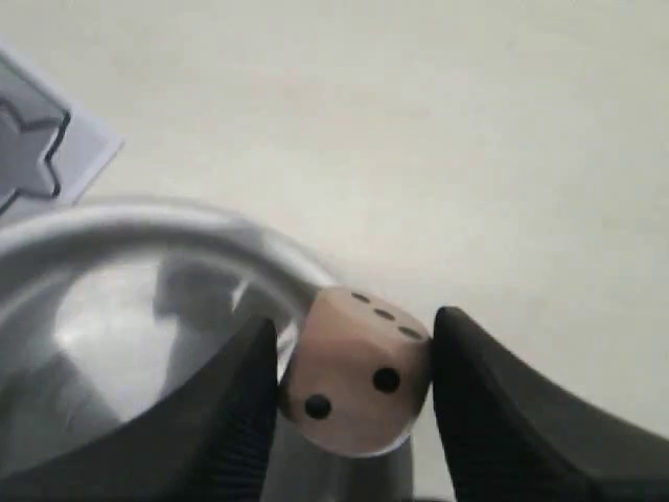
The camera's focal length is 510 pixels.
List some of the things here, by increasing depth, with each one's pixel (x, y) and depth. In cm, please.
1. gray card with star: [51, 150], 19.5 cm
2. metal bowl: [107, 310], 19.5 cm

